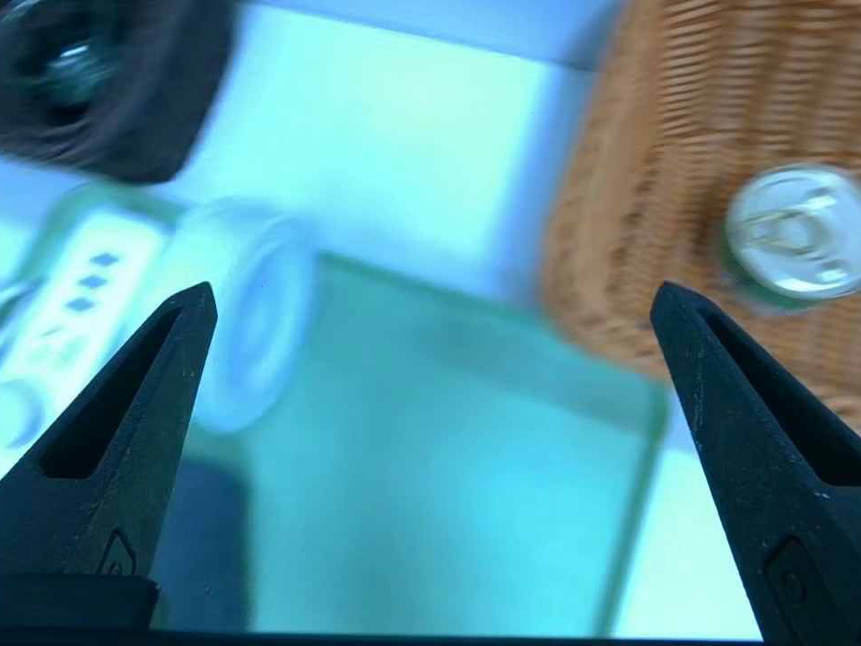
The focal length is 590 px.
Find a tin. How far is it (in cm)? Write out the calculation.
Position in the image: (802, 236)
Edges: (805, 164), (805, 309)
Span in the image = 309 - 164 = 145 px
True span: about 7.0 cm
Depth = focal length * true span / span in the image = 590 * 7.0 / 145 = 28.5 cm
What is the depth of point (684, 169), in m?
0.326
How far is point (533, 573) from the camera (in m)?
0.284
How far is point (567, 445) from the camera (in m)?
0.303
